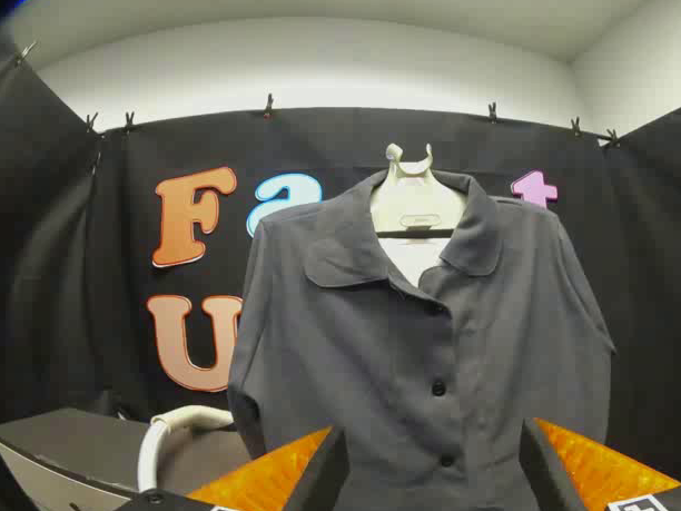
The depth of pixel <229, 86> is 1.27 meters.
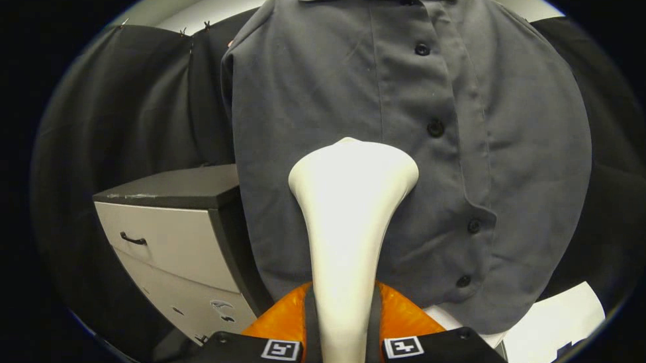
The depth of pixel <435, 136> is 0.18 meters.
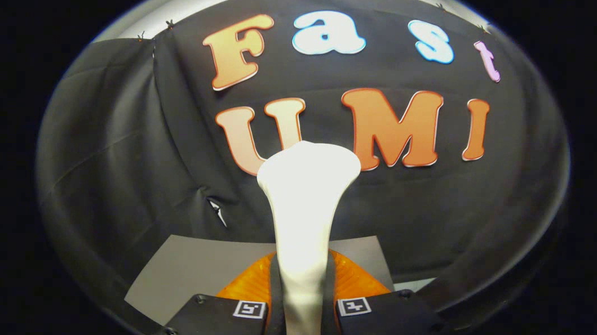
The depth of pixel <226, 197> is 0.82 meters.
